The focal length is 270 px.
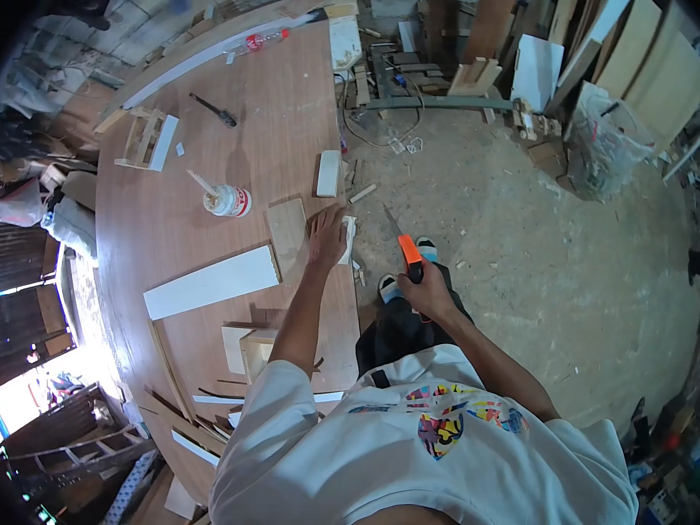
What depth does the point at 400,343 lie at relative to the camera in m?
0.530

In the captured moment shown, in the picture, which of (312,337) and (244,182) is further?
(244,182)

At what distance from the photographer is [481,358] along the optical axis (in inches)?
14.37

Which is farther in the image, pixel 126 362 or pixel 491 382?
pixel 126 362

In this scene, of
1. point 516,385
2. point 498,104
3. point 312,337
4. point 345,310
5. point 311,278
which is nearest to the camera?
point 516,385

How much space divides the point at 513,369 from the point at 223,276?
2.417ft

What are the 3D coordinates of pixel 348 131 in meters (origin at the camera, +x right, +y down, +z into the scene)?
(-0.017, -0.734, 1.384)

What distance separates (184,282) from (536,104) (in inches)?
74.17

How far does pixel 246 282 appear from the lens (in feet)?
2.298

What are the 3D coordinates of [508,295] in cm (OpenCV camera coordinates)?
(92.8, 19.1, 138.0)

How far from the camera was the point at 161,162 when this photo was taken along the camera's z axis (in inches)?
29.46

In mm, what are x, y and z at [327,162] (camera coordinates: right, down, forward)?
(-58, -251, 646)

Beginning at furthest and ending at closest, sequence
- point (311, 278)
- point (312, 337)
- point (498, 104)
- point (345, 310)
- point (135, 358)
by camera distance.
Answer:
point (498, 104)
point (135, 358)
point (345, 310)
point (311, 278)
point (312, 337)

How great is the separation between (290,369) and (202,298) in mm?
548

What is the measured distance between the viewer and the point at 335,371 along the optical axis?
0.712 m

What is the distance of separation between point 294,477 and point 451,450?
0.556 ft

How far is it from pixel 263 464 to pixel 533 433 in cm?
28.8

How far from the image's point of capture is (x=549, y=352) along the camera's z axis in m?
1.383

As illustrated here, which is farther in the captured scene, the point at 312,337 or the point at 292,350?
the point at 312,337

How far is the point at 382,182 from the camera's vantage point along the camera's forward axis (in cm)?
140.3

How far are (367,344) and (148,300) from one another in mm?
838

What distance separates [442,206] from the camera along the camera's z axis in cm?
137.0

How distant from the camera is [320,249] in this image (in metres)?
0.600
